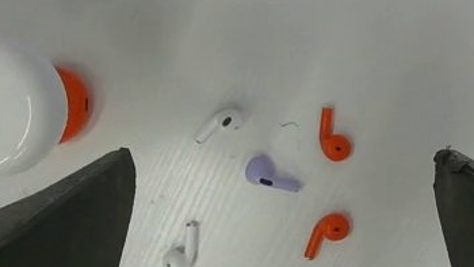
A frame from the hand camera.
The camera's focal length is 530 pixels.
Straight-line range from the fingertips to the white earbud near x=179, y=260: 8 inches.
